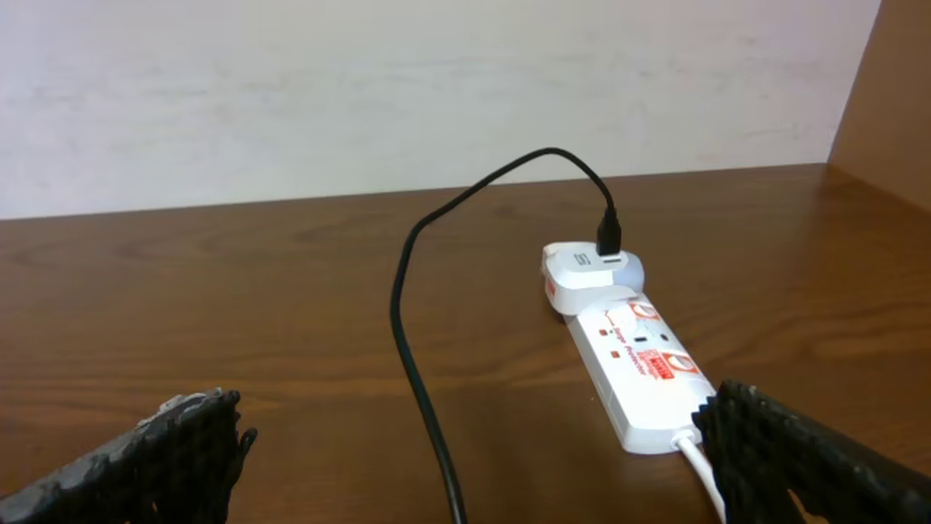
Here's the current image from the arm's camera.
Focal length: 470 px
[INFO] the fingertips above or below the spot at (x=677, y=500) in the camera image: Above
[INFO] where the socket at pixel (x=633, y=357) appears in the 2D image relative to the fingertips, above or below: Above
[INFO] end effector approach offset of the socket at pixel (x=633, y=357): 18.1cm
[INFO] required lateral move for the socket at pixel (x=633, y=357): Right
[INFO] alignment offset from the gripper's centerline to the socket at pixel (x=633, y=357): Right: 11.1cm; down: 11.3cm
